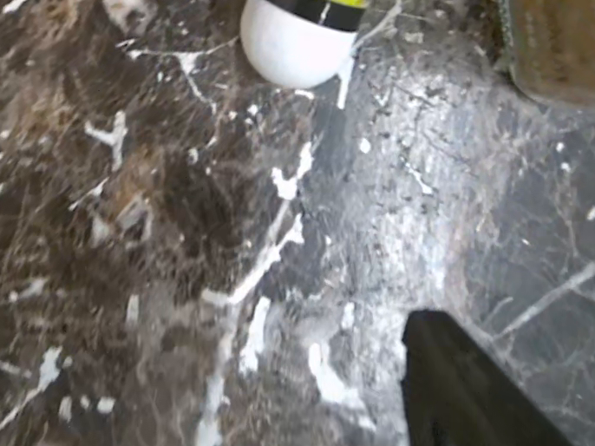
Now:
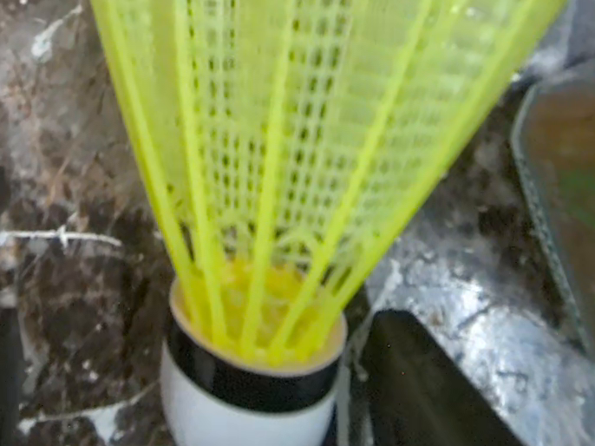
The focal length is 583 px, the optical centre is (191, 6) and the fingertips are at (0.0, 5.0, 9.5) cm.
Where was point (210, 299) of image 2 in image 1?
out of view
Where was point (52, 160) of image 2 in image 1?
out of view
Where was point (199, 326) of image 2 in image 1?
out of view
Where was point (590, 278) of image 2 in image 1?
[526, 10]
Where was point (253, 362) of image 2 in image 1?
out of view
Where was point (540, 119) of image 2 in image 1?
out of view
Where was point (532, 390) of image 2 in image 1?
[469, 96]
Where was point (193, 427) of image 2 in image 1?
[265, 34]
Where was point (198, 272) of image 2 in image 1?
out of view
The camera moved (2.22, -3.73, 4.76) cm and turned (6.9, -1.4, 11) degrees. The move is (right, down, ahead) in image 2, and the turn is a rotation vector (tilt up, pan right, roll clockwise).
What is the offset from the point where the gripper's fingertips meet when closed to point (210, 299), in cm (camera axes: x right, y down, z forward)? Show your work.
Same point in image 1: out of view, so can't triangulate
Depth: about 7.7 cm
Right of the camera: about 0.2 cm
Down from the camera: about 3.6 cm
Offset = (right, down, depth) - fingertips = (0.2, 3.6, 7.7) - (0.0, 5.0, 9.5) = (0.2, -1.4, -1.8) cm
Between the fingers? no
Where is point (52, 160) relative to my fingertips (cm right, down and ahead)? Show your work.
Same point in image 1: out of view, so can't triangulate
Depth: about 10.8 cm
Right of the camera: about -2.6 cm
Down from the camera: about 2.7 cm
Offset = (right, down, depth) - fingertips = (-2.6, 2.7, 10.8) - (0.0, 5.0, 9.5) = (-2.6, -2.3, 1.3) cm
Between the fingers? no
